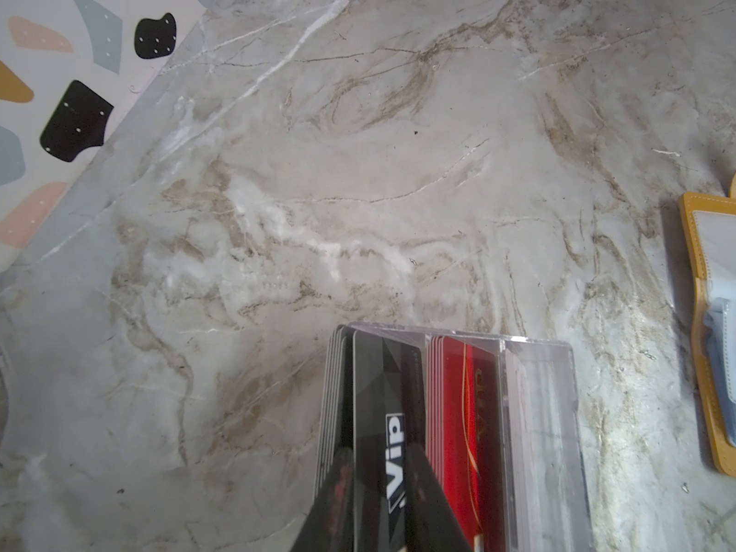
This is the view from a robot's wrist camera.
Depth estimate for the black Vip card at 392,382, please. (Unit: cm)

12.1 centimeters

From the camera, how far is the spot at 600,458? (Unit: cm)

15.7 centimeters

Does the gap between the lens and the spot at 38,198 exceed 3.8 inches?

Yes

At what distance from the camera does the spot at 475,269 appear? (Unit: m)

0.197 meters

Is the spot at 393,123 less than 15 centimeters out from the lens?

No

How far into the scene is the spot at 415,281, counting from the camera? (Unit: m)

0.196 meters

